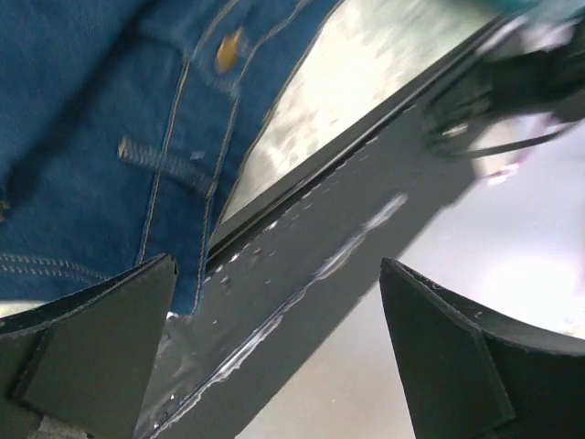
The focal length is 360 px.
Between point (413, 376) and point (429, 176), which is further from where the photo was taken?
point (429, 176)

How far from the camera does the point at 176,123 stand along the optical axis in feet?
0.688

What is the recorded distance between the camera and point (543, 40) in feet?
1.394

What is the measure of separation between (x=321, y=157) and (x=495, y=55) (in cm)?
24.9

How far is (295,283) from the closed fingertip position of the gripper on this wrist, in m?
0.143

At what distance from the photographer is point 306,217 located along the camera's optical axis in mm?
287

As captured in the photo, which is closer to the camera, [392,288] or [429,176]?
[392,288]

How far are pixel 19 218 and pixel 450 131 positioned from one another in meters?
0.353

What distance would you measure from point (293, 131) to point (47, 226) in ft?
0.561

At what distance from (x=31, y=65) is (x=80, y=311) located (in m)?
0.111

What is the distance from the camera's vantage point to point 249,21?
0.220 meters

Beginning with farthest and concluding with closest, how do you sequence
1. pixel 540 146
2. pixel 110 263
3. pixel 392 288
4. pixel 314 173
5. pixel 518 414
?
pixel 540 146, pixel 314 173, pixel 110 263, pixel 392 288, pixel 518 414

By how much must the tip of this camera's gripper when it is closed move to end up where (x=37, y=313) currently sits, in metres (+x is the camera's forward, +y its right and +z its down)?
(-0.065, -0.054, 0.004)

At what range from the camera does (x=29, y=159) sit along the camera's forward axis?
162mm

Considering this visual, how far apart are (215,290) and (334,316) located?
0.375 ft

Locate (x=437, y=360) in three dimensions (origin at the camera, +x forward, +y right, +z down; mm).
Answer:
(90, 37, 35)

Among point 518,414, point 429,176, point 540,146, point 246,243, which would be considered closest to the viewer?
point 518,414

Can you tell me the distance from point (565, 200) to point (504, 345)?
0.607 metres

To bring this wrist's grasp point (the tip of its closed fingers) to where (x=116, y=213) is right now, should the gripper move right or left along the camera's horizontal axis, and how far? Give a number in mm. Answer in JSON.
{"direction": "left", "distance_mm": 92}

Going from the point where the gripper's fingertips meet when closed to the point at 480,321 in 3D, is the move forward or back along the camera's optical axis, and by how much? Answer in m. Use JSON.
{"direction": "back", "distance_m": 0.068}

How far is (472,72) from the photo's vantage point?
36.2cm

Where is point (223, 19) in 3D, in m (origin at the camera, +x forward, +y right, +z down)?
(0.204, -0.039, -0.116)

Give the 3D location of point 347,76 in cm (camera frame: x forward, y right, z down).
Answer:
(29.2, 4.6, -11.9)

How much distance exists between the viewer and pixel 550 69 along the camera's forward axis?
31.1 cm

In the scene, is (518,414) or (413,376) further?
(413,376)

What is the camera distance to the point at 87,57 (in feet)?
0.510

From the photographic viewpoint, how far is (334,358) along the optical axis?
320mm
